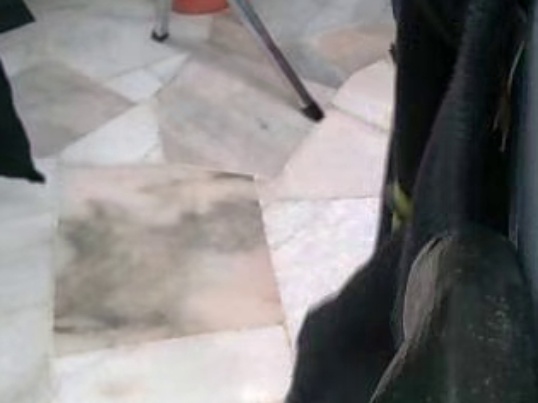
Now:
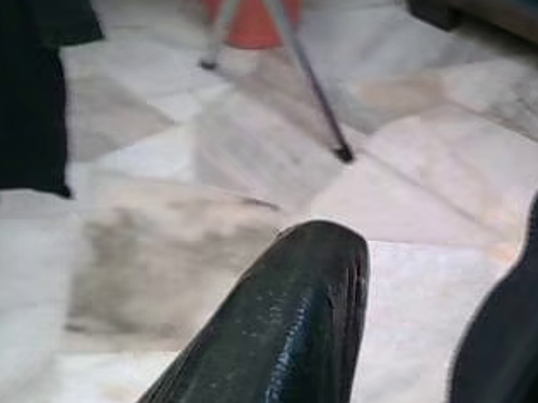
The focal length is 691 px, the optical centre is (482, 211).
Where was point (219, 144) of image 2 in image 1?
[183, 119]
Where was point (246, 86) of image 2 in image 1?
[203, 53]
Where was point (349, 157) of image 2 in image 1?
[319, 115]
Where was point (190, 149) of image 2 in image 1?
[154, 128]
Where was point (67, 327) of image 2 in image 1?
[55, 328]
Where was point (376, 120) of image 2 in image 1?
[343, 71]
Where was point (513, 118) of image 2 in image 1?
hidden
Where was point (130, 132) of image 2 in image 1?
[89, 119]
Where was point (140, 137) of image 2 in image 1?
[101, 122]
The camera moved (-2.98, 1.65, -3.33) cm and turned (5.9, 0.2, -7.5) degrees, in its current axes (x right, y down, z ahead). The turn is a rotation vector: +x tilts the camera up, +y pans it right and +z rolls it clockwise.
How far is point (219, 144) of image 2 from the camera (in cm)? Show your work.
In image 1: (183, 119)
Lens distortion: small
Without the rotation = (183, 119) rotated by (-5.9, -0.2, 7.5) degrees = (193, 153)
Shift in x = 193 - 219 = -26 px
Pixels from centre = 193 - 482 = -289 px
Depth = (focal length × move right - pixels from centre × move ahead) / shift = (691 × (-2.98) - (-289) × (-3.33)) / (-26) = (-2059.18 - 962.37) / (-26) = -3021.55 / (-26) = 116.2 cm
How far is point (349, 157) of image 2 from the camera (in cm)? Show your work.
In image 1: (319, 115)
Lens distortion: small
Without the rotation = (319, 115) rotated by (-5.9, -0.2, 7.5) degrees = (327, 166)
Shift in x = 327 - 349 = -22 px
Pixels from centre = 327 - 482 = -155 px
Depth = (focal length × move right - pixels from centre × move ahead) / shift = (691 × (-2.98) - (-155) × (-3.33)) / (-22) = (-2059.18 - 516.15) / (-22) = -2575.33 / (-22) = 117.1 cm
